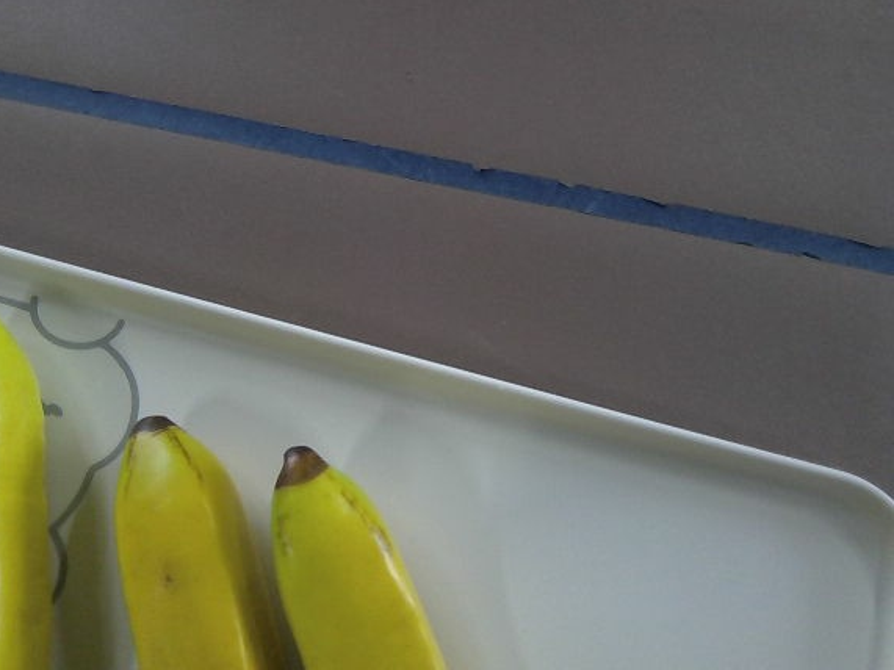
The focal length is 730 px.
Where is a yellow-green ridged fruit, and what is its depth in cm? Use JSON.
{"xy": [349, 595], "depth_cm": 18.6}
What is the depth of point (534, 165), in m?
0.254
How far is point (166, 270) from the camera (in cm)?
24.1
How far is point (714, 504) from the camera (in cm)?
23.0
